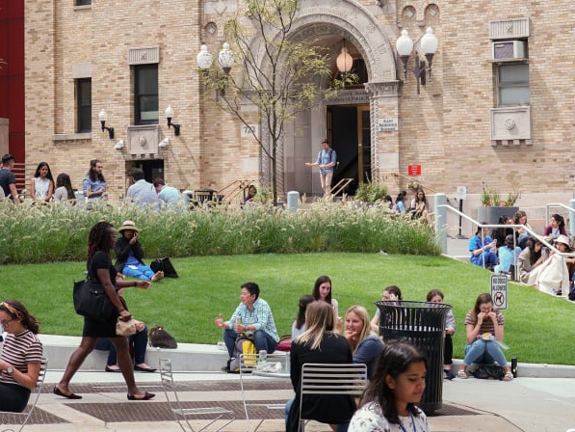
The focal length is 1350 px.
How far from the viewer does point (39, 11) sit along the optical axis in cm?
3810

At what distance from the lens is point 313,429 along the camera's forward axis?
454 inches

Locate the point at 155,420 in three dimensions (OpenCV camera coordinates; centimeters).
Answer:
(-114, 178, 1163)

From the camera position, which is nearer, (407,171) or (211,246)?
(211,246)

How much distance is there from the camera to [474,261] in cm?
2602

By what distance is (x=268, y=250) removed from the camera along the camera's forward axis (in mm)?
25135

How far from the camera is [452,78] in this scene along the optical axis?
32335 mm

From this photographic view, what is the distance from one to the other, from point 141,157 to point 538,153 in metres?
10.6

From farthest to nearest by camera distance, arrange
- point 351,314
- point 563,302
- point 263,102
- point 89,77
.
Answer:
point 89,77, point 263,102, point 563,302, point 351,314

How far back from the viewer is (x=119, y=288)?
14.7 meters

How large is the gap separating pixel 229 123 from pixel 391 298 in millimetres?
19571

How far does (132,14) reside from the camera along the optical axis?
36030 millimetres

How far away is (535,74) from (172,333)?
54.3 feet

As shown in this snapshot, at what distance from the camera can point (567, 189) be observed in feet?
103

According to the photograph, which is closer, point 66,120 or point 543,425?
point 543,425

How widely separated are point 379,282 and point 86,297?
379 inches

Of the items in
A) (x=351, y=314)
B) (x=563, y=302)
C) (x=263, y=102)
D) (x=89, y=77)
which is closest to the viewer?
(x=351, y=314)

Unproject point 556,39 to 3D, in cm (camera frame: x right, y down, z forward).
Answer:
(615, -405, 3132)

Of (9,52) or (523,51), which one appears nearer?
(523,51)

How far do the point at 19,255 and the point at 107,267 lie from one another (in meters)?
9.81

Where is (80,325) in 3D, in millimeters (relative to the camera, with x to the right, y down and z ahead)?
(-2708, 1432, 17491)

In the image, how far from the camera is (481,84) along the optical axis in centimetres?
3200

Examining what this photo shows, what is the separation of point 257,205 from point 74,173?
1247 centimetres
